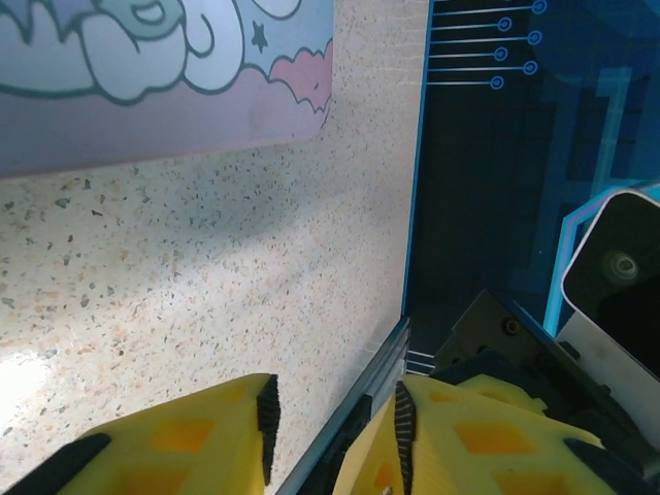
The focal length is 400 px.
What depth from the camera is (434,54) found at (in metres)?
0.58

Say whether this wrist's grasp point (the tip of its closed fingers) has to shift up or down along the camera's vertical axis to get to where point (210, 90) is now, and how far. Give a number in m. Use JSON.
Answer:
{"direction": "up", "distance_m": 0.063}

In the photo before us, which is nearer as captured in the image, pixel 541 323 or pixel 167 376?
pixel 167 376

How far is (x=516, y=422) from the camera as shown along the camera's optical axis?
0.221 ft

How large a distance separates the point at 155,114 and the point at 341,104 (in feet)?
0.85

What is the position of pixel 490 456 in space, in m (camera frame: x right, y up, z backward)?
(0.023, -0.030, -0.058)

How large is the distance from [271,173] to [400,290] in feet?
1.28

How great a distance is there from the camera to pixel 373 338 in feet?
1.58

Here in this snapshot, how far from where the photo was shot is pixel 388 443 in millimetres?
101

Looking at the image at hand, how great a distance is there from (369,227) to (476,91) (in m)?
0.30

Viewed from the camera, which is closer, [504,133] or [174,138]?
[174,138]

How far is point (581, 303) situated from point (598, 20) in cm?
53.3

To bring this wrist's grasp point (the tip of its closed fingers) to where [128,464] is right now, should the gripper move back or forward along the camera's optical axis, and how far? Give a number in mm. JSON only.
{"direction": "back", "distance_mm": 36}

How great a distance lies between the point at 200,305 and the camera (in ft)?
0.63

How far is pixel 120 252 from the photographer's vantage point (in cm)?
14.6

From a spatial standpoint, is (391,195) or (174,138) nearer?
(174,138)

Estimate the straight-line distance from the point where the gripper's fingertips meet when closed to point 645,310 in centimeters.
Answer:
9.1

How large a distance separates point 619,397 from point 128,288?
0.586 ft

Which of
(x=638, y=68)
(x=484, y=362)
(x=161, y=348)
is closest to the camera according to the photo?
(x=484, y=362)

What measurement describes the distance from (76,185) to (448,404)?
0.414 ft

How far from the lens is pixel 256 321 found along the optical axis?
23.8 cm

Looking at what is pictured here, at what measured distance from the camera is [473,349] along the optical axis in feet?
0.50

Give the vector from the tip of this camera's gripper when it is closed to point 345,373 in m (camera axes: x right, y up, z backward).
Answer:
(0.015, -0.094, -0.313)

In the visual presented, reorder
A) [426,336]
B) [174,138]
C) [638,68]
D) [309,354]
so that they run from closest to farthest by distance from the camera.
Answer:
[174,138], [309,354], [638,68], [426,336]

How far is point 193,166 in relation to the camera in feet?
0.57

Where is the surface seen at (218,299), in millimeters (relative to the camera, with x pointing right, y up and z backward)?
(-56, -26, -202)

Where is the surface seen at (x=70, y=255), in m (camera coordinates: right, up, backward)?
(-0.084, -0.003, -0.129)
